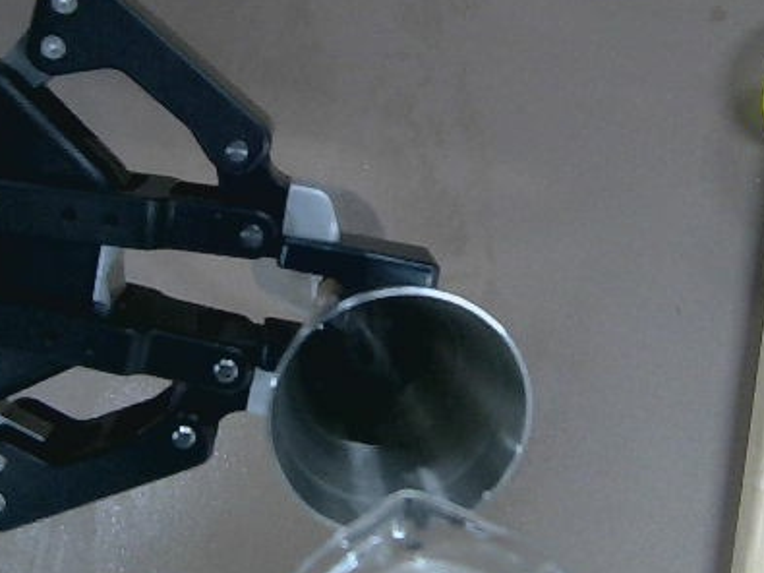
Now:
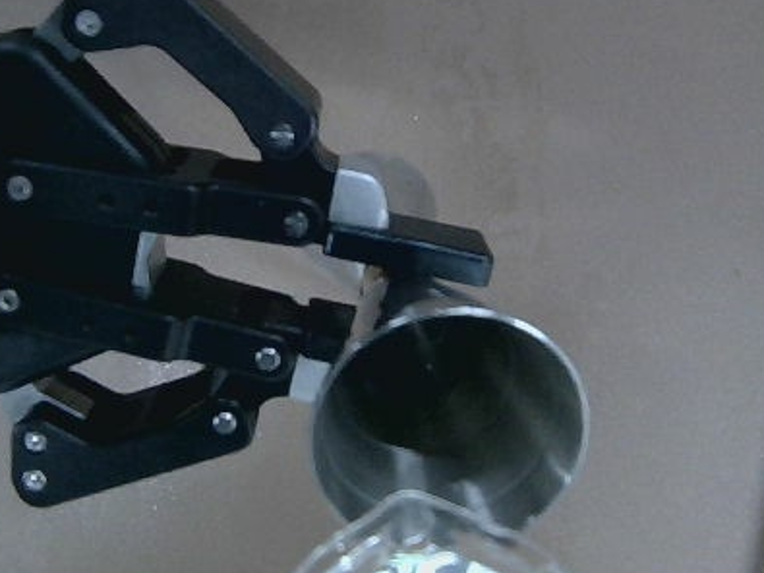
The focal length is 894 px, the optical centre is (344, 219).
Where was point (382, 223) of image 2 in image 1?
[332, 237]
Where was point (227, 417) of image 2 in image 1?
[186, 431]
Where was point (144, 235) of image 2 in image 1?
[105, 249]
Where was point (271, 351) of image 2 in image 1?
[229, 362]
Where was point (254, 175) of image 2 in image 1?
[210, 192]
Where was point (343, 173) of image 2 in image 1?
[295, 188]
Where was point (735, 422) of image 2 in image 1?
[684, 457]
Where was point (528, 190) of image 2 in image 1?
[476, 234]
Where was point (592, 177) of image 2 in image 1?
[537, 220]
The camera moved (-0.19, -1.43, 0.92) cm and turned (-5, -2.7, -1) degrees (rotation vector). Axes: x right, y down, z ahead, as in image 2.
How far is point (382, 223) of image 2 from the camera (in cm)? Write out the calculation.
In image 1: (332, 237)
Lens distortion: small
With the camera's turn undone = (332, 237) rotated by (5, 2.7, 1) degrees = (375, 159)
Disparity in y = 159 - 223 = -64 px
Pixels from centre = 159 - 219 = -60 px
Depth = (focal length * move down - pixels from centre * move ahead) / disparity = (894 * (-1.43) - (-60) * 0.92) / (-64) = (-1278.42 - (-55.2)) / (-64) = -1223.22 / (-64) = 19.1 cm
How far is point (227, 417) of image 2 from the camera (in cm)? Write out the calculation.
In image 1: (186, 431)
Lens distortion: small
With the camera's turn undone = (186, 431) rotated by (5, 2.7, 1) degrees = (228, 347)
Disparity in y = 347 - 417 = -70 px
Pixels from centre = 347 - 219 = 128 px
Depth = (focal length * move down - pixels from centre * move ahead) / disparity = (894 * (-1.43) - 128 * 0.92) / (-70) = (-1278.42 - 117.76) / (-70) = -1396.18 / (-70) = 19.9 cm
